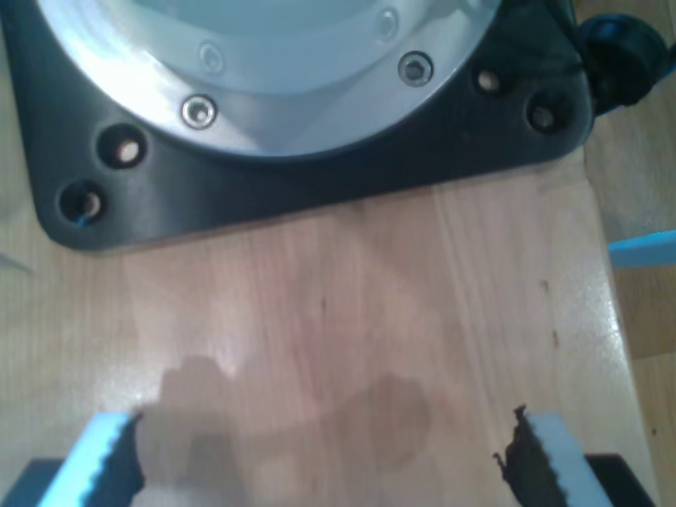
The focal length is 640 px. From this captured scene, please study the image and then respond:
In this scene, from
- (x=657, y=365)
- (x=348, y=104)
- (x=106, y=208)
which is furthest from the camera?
(x=657, y=365)

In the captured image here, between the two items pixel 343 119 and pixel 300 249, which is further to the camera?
pixel 300 249

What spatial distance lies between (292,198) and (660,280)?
91.3cm

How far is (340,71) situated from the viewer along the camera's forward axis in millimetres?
120

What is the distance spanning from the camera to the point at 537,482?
113mm

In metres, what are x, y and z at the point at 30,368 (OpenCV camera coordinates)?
(-0.080, 0.028, 0.169)

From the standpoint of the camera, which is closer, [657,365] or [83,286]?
[83,286]

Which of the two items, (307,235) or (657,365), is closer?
(307,235)

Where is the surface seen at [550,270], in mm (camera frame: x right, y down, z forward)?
(56, 3, 173)

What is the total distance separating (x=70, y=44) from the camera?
0.152 meters

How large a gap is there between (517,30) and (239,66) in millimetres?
75

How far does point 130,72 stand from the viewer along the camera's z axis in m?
0.152

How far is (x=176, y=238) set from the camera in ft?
0.558

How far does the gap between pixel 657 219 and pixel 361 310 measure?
3.031ft

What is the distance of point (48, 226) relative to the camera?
165 mm

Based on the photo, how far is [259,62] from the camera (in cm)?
11.2

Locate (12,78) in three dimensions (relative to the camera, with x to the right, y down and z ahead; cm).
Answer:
(-8.3, -4.6, 16.5)

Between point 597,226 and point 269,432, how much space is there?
10.3 cm

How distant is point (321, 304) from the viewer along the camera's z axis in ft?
0.561

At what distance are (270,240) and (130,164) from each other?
0.041 metres

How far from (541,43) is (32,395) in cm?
16.0

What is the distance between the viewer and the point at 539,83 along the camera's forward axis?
0.169m

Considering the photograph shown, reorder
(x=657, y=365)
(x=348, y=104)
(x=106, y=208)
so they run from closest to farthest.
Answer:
(x=348, y=104)
(x=106, y=208)
(x=657, y=365)
